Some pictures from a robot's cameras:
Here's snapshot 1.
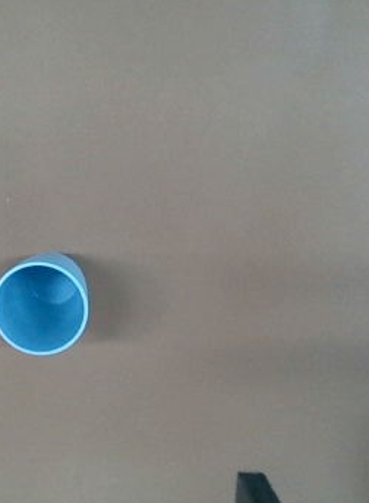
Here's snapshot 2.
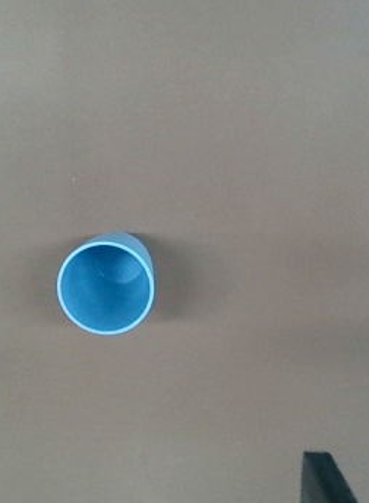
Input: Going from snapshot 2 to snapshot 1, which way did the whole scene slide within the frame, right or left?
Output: Left
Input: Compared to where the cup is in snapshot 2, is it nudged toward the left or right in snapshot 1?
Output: Left
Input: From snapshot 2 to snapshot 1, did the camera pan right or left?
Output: Right
